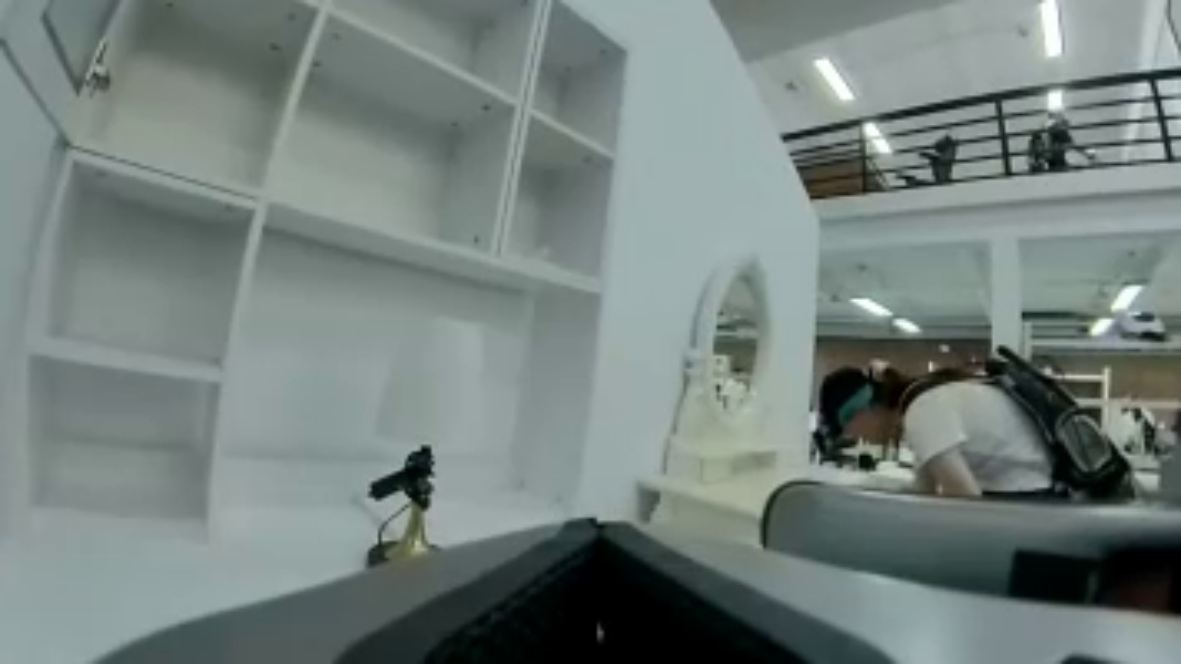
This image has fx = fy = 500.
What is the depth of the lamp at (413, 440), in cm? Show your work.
Actual size ~ 12.4 cm
Opposite edges: (382, 437), (468, 448)
Apparent size = sqrt((468 - 382)**2 + (448 - 437)**2) = 87 px
Distance from the camera = focal length * actual size / apparent size = 500 * 12.4 / 87 = 71.3 cm
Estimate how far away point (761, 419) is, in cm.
211.3
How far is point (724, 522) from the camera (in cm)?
137.4
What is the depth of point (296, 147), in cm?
90.4
